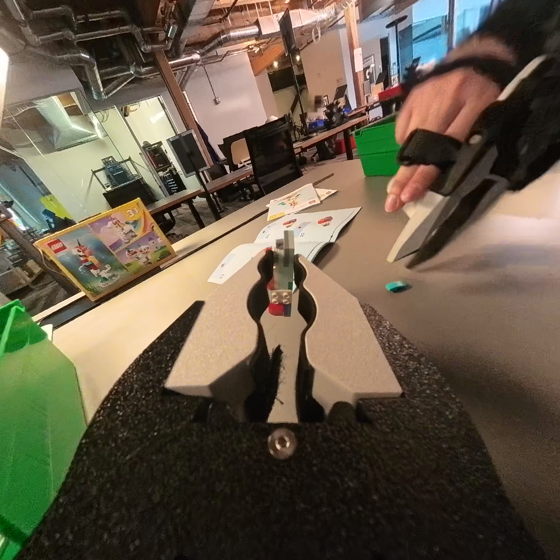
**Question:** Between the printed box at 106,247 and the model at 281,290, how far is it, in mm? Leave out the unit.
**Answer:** 476

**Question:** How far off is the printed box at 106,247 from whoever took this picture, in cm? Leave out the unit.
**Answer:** 47.6

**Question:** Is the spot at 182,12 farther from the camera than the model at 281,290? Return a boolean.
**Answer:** true

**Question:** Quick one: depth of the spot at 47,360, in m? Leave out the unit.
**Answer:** 0.235

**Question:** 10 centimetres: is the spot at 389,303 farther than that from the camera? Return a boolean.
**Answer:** true

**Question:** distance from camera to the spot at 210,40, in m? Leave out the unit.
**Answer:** 4.701

